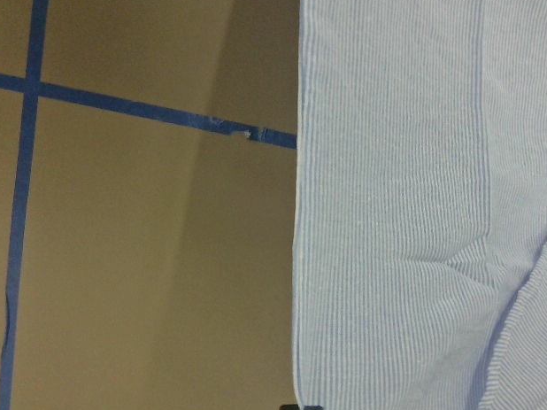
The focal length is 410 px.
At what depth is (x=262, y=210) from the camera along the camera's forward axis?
0.956 ft

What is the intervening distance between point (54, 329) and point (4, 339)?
37mm

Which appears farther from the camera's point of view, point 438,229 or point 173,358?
point 173,358

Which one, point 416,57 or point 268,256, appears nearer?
point 416,57

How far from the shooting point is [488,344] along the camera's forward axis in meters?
0.265

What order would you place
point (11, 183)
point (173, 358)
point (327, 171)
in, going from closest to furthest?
point (327, 171) → point (11, 183) → point (173, 358)

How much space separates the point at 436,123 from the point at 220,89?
142 millimetres

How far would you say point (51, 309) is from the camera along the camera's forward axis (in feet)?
0.979

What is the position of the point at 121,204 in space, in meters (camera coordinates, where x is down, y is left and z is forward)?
(-0.001, 0.105, 0.286)

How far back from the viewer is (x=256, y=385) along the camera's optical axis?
321mm

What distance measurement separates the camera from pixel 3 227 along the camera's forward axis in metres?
0.286

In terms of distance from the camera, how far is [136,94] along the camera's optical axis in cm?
27.8

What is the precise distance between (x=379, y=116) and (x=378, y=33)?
49 millimetres

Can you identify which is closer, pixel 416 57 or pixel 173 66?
pixel 416 57

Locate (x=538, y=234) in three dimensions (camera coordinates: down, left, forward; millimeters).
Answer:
(19, -176, 273)

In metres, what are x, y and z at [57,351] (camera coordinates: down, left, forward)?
(0.109, 0.161, 0.305)

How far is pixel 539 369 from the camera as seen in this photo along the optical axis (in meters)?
0.274

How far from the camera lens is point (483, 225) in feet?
0.849

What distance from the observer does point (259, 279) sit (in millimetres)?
302

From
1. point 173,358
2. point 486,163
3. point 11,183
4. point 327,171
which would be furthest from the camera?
point 173,358

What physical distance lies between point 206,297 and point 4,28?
224mm

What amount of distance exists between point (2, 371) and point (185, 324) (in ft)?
0.454
